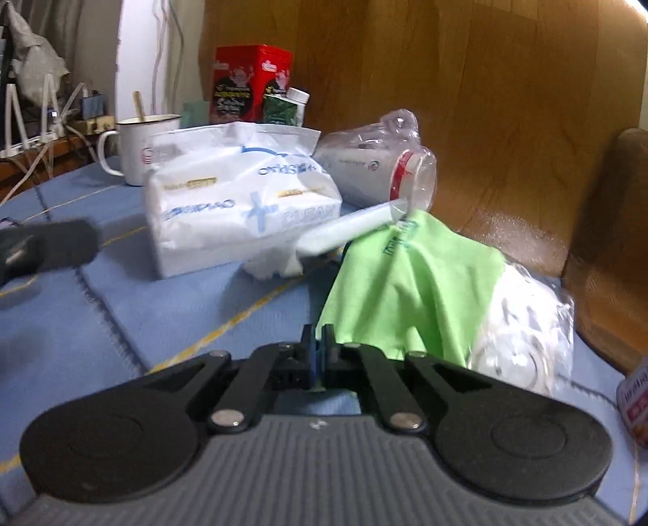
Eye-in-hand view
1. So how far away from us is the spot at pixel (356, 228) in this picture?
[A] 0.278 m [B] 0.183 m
B
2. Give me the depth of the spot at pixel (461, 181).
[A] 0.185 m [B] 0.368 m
B
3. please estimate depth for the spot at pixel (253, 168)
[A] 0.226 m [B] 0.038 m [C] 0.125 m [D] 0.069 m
A
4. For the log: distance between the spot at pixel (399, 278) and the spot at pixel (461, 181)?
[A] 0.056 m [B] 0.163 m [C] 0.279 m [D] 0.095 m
C
